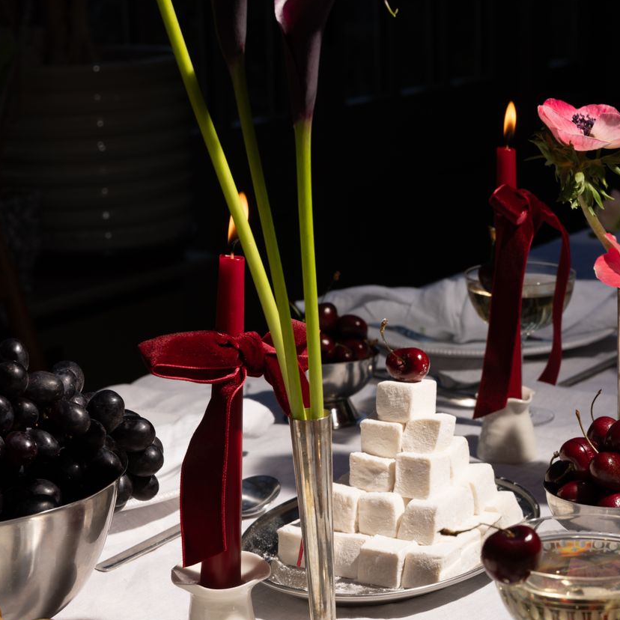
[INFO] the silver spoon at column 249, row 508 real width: 4 cm
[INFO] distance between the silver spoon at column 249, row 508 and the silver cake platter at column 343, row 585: 15 cm
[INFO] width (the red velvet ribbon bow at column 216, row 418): 9 cm
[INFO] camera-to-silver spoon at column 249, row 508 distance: 124 cm
